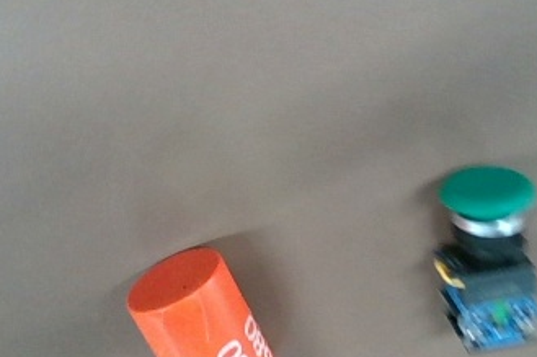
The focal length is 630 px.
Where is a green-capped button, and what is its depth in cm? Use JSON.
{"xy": [485, 193], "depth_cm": 26.5}
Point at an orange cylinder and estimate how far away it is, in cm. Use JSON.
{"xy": [191, 313], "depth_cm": 26.0}
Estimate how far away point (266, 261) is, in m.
0.30
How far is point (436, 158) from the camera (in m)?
0.28
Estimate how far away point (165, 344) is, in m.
0.26
